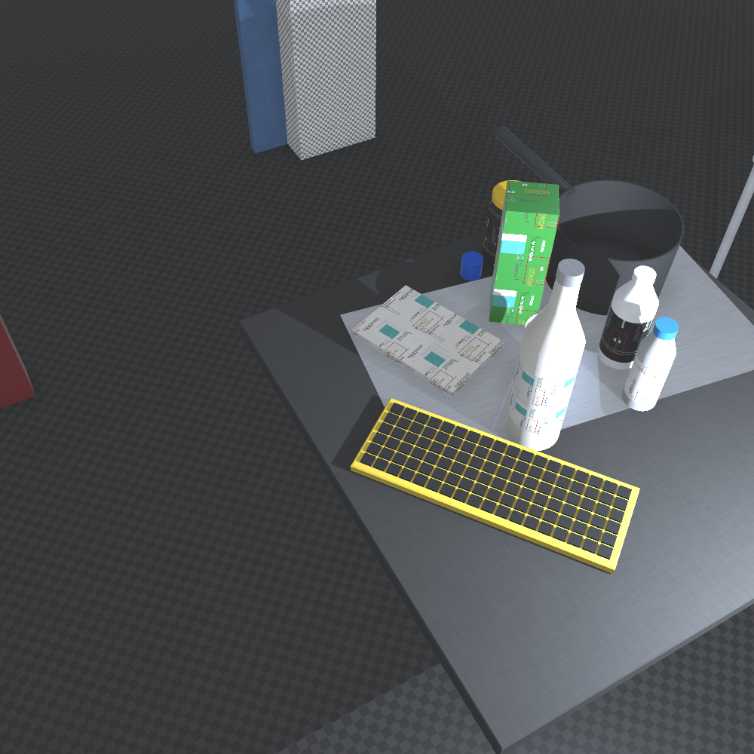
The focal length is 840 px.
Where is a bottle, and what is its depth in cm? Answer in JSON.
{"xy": [547, 364], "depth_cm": 101.9}
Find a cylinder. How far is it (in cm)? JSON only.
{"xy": [471, 265], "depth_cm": 134.8}
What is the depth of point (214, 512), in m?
2.075
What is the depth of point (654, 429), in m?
1.179
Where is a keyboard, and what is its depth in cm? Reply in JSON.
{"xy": [499, 483], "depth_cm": 109.7}
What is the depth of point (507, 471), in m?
1.109
